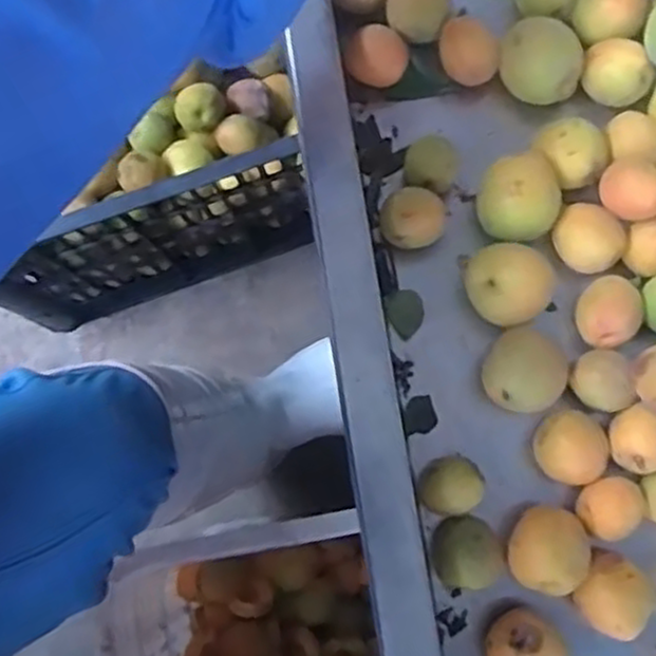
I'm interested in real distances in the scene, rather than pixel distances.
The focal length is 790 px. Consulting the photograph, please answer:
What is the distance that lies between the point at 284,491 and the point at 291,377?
0.105m

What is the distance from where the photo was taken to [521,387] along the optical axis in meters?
0.402

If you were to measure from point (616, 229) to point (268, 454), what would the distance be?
400mm

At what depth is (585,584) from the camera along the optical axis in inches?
15.56

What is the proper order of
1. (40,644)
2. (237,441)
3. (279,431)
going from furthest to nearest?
(40,644) > (279,431) > (237,441)

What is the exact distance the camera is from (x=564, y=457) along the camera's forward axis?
40.0cm

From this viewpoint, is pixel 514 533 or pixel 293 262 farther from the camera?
pixel 293 262

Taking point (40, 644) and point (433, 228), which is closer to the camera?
point (433, 228)

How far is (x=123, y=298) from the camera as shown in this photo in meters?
0.855

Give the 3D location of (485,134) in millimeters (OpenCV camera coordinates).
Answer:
(93, -114, 464)

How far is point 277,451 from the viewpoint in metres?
0.737

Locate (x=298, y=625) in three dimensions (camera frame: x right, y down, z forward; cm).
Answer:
(-2.6, 26.0, 69.8)

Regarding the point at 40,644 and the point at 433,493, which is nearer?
the point at 433,493

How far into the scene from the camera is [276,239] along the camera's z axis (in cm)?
84.8

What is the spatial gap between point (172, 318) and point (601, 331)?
22.00 inches

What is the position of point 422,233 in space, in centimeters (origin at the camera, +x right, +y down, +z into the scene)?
(5.0, -5.0, 41.9)

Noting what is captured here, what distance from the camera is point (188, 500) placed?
1.825 feet

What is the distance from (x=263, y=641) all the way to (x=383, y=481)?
1.182 ft

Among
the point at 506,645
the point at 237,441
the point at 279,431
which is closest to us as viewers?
the point at 506,645

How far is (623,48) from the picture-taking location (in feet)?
1.401

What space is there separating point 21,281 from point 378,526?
480mm

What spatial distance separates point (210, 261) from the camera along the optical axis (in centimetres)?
85.7

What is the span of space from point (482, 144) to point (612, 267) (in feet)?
0.348
